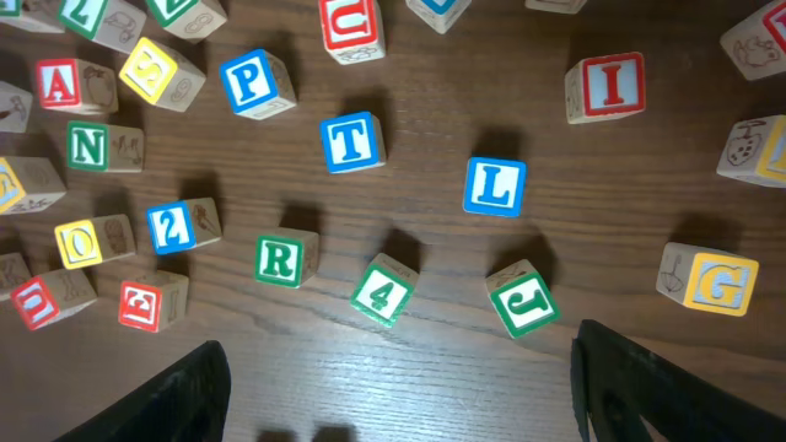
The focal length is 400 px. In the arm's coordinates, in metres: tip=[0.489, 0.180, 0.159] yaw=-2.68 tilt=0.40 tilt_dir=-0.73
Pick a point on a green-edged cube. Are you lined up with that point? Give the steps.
Green-edged cube: at (386, 289)
Spot straight below the gripper: (428, 258)
Gap right in the image ~ -0.023 m
Gap up in the image ~ -0.014 m
Image right, in the arm's axes = (cos(yaw), sin(yaw)) = (cos(-2.68), sin(-2.68)) = (-0.895, -0.445)
Image up, in the arm's axes = (-sin(yaw), cos(yaw)) = (0.445, -0.895)
Move = gap right * image right + gap up * image up = -0.023 * (-0.895, -0.445) + (-0.014) * (0.445, -0.895) = (0.014, 0.023) m
New position = tip + move = (0.489, 0.180) + (0.014, 0.023) = (0.503, 0.203) m
Length of the move = sqrt(0.014**2 + 0.023**2) = 0.027 m
Lined up (within 0.02 m)? 0.027 >= 0.02, so no
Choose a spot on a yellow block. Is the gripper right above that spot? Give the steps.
Yellow block: at (75, 233)
Spot straight below the gripper: (428, 258)
Gap right in the image ~ -0.229 m
Gap up in the image ~ 0.013 m
Image right, in the arm's axes = (cos(yaw), sin(yaw)) = (cos(-2.68), sin(-2.68)) = (-0.895, -0.445)
Image up, in the arm's axes = (-sin(yaw), cos(yaw)) = (0.445, -0.895)
Move = gap right * image right + gap up * image up = -0.229 * (-0.895, -0.445) + 0.013 * (0.445, -0.895) = (0.211, 0.090) m
New position = tip + move = (0.489, 0.180) + (0.211, 0.090) = (0.700, 0.270) m
Length of the move = sqrt(0.211**2 + 0.090**2) = 0.229 m
Lined up (within 0.02 m)? 0.229 >= 0.02, so no
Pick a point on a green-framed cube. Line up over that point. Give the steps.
Green-framed cube: at (287, 246)
Spot straight below the gripper: (428, 258)
Gap right in the image ~ -0.082 m
Gap up in the image ~ 0.010 m
Image right, in the arm's axes = (cos(yaw), sin(yaw)) = (cos(-2.68), sin(-2.68)) = (-0.895, -0.445)
Image up, in the arm's axes = (-sin(yaw), cos(yaw)) = (0.445, -0.895)
Move = gap right * image right + gap up * image up = -0.082 * (-0.895, -0.445) + 0.010 * (0.445, -0.895) = (0.078, 0.028) m
New position = tip + move = (0.489, 0.180) + (0.078, 0.028) = (0.567, 0.208) m
Length of the move = sqrt(0.078**2 + 0.028**2) = 0.083 m
Already lined up (within 0.02 m)? 0.083 >= 0.02, so no
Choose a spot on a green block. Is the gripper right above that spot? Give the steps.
Green block: at (89, 134)
Spot straight below the gripper: (428, 258)
Gap right in the image ~ -0.213 m
Gap up in the image ~ 0.077 m
Image right, in the arm's axes = (cos(yaw), sin(yaw)) = (cos(-2.68), sin(-2.68)) = (-0.895, -0.445)
Image up, in the arm's axes = (-sin(yaw), cos(yaw)) = (0.445, -0.895)
Move = gap right * image right + gap up * image up = -0.213 * (-0.895, -0.445) + 0.077 * (0.445, -0.895) = (0.225, 0.026) m
New position = tip + move = (0.489, 0.180) + (0.225, 0.026) = (0.714, 0.206) m
Length of the move = sqrt(0.225**2 + 0.026**2) = 0.226 m
Lined up (within 0.02 m)? 0.226 >= 0.02, so no
